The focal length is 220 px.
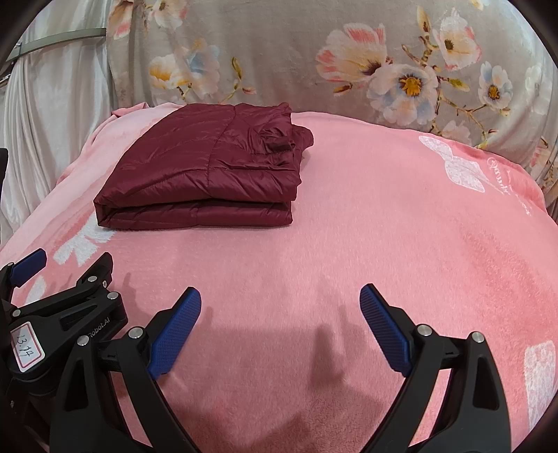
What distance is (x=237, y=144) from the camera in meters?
0.23

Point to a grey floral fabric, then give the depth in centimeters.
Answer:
[314, 56], 40.3 centimeters

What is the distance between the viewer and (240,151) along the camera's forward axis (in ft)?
0.72

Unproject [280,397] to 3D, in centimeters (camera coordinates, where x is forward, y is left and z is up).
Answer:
(9.9, -0.2, -10.4)

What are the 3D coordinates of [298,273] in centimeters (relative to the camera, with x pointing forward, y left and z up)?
(17.5, -1.7, -4.0)

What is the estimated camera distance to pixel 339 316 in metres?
0.14

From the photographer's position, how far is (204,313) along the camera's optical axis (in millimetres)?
144

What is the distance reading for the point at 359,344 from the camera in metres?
0.12

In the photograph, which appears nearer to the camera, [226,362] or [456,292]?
[226,362]

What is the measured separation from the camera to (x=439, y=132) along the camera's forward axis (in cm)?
46.9

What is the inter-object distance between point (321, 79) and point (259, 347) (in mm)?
577

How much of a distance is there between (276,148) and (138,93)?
28.09 inches

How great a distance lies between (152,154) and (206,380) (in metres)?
0.25

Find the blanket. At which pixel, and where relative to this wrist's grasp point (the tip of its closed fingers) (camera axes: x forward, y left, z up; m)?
(383, 227), offset (0.088, -0.116, 0.034)

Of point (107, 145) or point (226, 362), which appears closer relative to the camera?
point (226, 362)

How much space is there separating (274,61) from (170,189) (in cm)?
47.3

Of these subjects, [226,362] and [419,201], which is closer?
[226,362]

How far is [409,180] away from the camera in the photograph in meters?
0.30

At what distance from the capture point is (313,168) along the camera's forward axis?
31.9 centimetres
